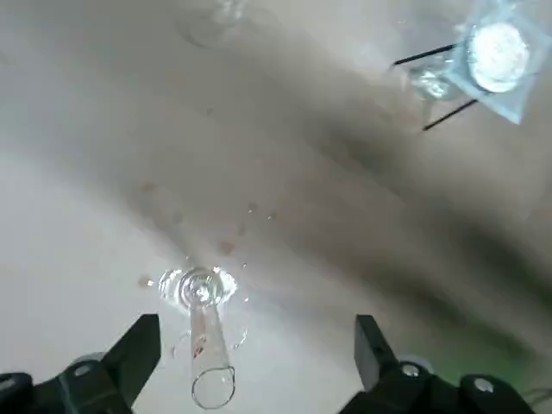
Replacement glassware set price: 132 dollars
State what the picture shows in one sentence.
The picture shows a gripper's view of a clear tube-shaped object on a pale, reflective surface, with another transparent object in the upper right.
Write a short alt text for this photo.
Clear glass-like objects sit on a pale surface with black gripper fingers at the bottom edge.
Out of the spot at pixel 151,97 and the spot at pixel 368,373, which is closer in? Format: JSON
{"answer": "spot at pixel 368,373"}
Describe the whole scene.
Two black gripper fingers reach in from the bottom corners over a pale, shiny surface with blurry dark shadows and small brownish spots. A clear, tube-like object with a round rim is between the fingers, and a bright, transparent bluish object with thin black rods is at the upper right.
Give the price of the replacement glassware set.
The replacement glassware set costs 132 dollars.
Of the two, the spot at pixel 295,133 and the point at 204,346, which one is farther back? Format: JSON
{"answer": "spot at pixel 295,133"}
